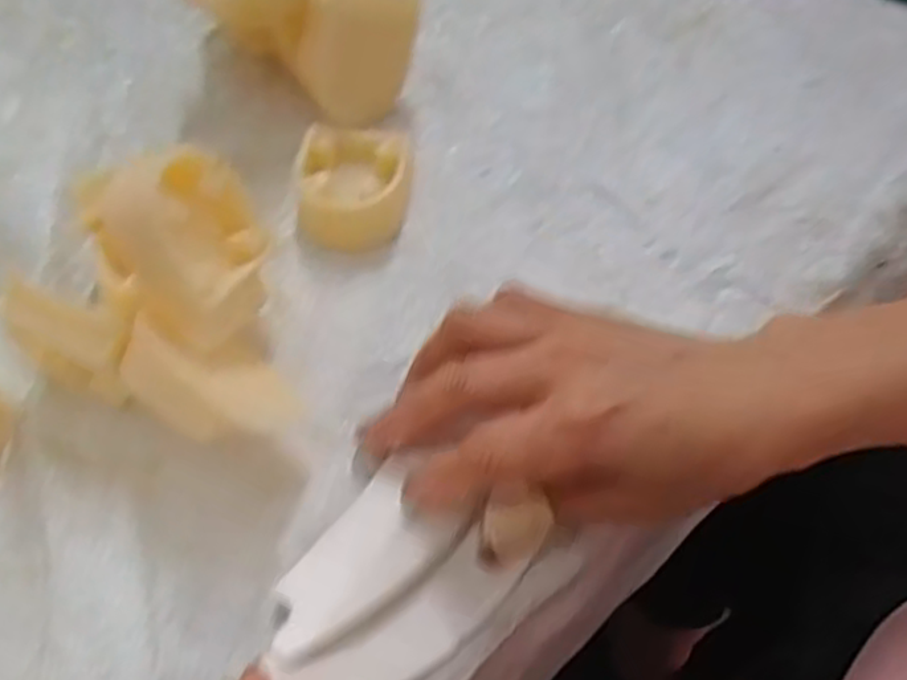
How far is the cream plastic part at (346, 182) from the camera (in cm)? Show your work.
Edge pixels: (355, 129), (355, 256)
Actual span ≈ 5.4 cm
Span in pixels = 256 − 129 = 127 px
Focal length ≈ 890 px
Distance = focal length × actual span / span in pixels = 890 × 5.4 / 127 = 37.8 cm
